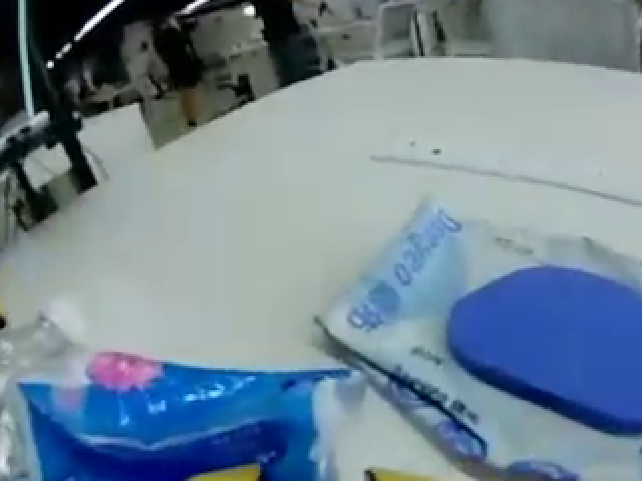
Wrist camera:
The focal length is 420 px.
Quick one: depth of the blue floral pack seen at 179,468?
I'd estimate 0.121 meters.
Quick one: depth of pixel 583,382?
I'd estimate 0.127 meters.
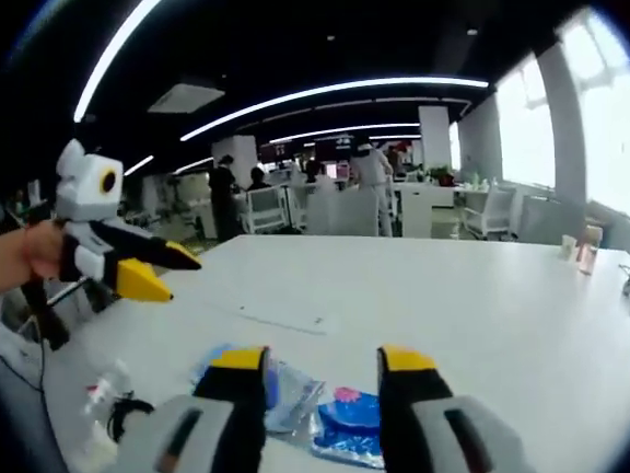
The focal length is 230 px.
Quick one: depth of the flat white strip seen at 286,315?
I'd estimate 0.479 meters.
Quick one: depth of the table seen at 474,300?
I'd estimate 0.422 meters.
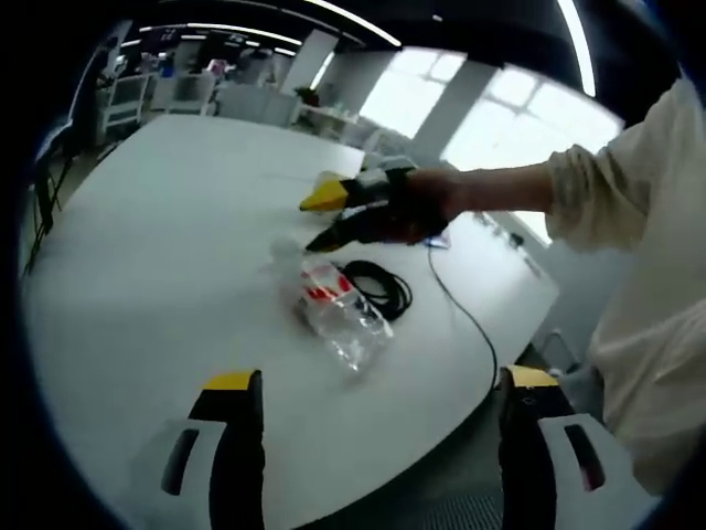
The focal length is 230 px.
Quick one: depth of pixel 236,246?
I'd estimate 0.266 meters.
Quick one: depth of pixel 432,378?
I'd estimate 0.264 meters.
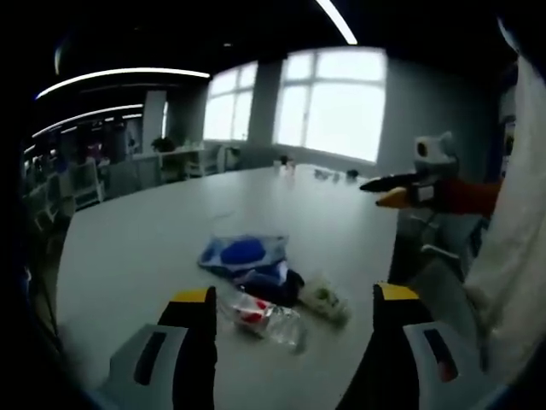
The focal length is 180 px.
Quick one: depth of the blue packet seen at 241,253?
I'd estimate 0.393 meters.
Quick one: depth of pixel 300,115?
I'd estimate 2.547 meters.
